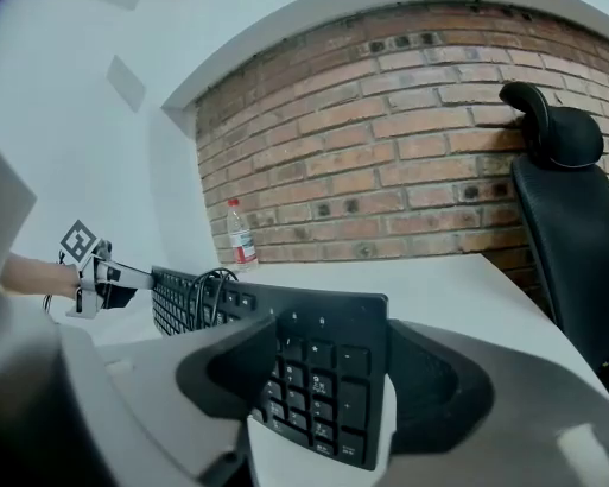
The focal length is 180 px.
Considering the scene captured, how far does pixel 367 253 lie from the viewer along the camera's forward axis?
44.6 cm

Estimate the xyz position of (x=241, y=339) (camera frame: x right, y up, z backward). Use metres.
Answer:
(-0.027, -0.039, -0.070)

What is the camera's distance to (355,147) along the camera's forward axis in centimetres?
39.0

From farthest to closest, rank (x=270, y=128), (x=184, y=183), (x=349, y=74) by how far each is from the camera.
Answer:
(x=184, y=183) > (x=270, y=128) > (x=349, y=74)

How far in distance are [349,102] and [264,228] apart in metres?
0.44

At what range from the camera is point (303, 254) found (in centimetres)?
53.6

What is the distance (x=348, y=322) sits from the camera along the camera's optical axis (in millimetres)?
85

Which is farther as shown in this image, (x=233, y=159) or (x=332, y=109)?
(x=233, y=159)

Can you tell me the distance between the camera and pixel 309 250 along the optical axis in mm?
523

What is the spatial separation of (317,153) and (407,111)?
246 mm

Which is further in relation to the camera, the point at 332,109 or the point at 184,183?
the point at 184,183

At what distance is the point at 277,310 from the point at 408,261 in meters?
0.38

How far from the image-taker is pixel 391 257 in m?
0.42

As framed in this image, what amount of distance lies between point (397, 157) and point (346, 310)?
0.40 metres

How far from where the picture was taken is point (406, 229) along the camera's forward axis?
1.262 ft

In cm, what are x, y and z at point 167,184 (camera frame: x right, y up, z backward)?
(-50.8, 20.7, -57.7)

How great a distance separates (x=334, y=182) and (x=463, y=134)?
33.3 centimetres

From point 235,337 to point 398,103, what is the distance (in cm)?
49.8

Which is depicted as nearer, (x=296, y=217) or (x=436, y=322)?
(x=436, y=322)

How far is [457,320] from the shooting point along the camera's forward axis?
6.89 inches

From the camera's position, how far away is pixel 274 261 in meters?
0.59

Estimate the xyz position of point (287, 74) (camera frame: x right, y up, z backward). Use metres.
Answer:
(-0.066, 0.490, -0.407)

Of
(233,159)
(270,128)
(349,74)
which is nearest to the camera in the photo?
(349,74)
